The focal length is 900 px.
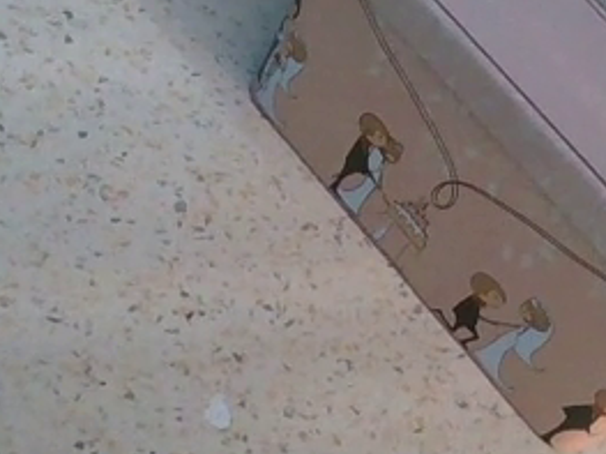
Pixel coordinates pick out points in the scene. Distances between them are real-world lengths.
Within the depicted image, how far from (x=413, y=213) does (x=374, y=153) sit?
0.02 metres

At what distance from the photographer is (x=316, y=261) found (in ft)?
0.97

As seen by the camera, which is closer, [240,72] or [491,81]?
[491,81]

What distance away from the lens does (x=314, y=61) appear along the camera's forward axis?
0.971 ft

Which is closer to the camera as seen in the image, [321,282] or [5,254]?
[5,254]

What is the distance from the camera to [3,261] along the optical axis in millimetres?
255

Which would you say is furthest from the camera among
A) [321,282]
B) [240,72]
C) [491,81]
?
[240,72]

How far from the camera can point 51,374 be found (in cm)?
24.2

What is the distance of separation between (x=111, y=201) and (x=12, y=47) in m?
0.07

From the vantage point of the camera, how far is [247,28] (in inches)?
13.68

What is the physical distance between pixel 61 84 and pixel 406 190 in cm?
11.8

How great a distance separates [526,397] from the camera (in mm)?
285

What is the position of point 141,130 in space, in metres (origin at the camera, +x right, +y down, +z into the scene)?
(-0.053, -0.032, 0.300)

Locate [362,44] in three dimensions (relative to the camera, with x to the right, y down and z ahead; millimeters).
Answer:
(18, -55, 277)

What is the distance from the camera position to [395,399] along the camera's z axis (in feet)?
0.91

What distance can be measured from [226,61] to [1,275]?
0.12 metres

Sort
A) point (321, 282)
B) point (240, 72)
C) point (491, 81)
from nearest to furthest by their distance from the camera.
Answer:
point (491, 81)
point (321, 282)
point (240, 72)

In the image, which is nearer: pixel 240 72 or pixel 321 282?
pixel 321 282

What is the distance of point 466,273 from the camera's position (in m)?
0.28

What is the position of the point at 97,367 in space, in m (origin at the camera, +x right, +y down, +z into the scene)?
(-0.057, 0.039, 0.247)

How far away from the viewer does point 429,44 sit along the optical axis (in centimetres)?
25.7

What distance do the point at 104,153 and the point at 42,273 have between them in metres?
0.05

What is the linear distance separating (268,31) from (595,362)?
0.581 feet
